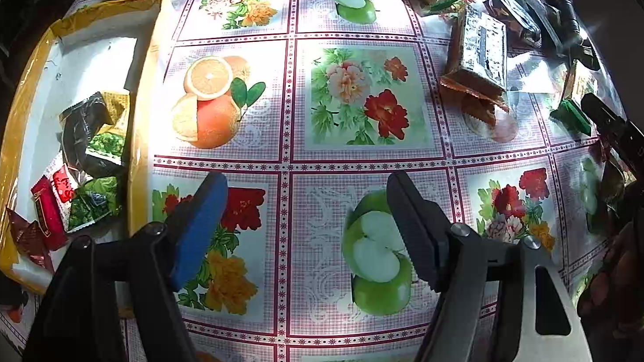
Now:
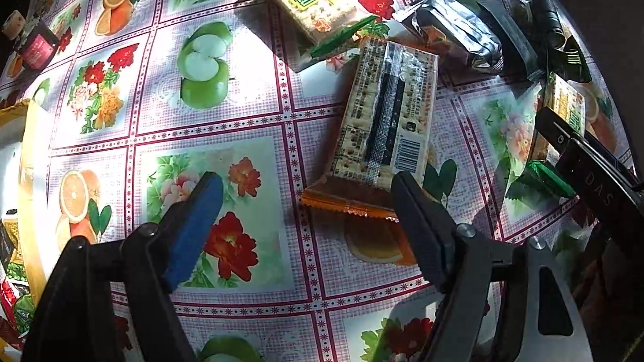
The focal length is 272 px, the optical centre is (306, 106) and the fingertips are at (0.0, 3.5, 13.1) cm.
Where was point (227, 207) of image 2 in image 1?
[385, 86]
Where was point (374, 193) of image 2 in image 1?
[485, 85]
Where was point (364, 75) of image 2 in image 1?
[468, 24]
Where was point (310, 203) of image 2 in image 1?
[446, 85]
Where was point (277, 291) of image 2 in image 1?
[423, 149]
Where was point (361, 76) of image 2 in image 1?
[466, 24]
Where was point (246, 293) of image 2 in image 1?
[399, 150]
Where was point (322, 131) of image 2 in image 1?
[442, 51]
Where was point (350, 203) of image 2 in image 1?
[469, 90]
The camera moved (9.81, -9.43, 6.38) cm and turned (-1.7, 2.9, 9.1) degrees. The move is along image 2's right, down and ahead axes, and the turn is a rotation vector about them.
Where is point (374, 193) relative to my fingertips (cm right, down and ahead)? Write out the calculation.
In image 1: (485, 85)
Lens distortion: too large to triangulate
Estimated depth ≈ 13.9 cm
Right of the camera ≈ 3.7 cm
Down from the camera ≈ 4.8 cm
Offset = (right, down, depth) − fingertips = (3.7, 4.8, 13.9) − (0.0, 3.5, 13.1) = (3.7, 1.3, 0.8) cm
Between the fingers? maybe
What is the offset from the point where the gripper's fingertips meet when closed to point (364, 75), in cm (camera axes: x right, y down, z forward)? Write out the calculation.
In image 1: (468, 24)
Lens distortion: too large to triangulate
Estimated depth ≈ 16.9 cm
Right of the camera = (x − centre x) × depth ÷ focal length = (364 − 306) × 16.9 ÷ 272 = 3.6 cm
Down from the camera = (y − centre y) × depth ÷ focal length = (75 − 106) × 16.9 ÷ 272 = -1.9 cm
Offset = (right, down, depth) − fingertips = (3.6, -1.9, 16.9) − (0.0, 3.5, 13.1) = (3.6, -5.4, 3.8) cm
Between the fingers? no
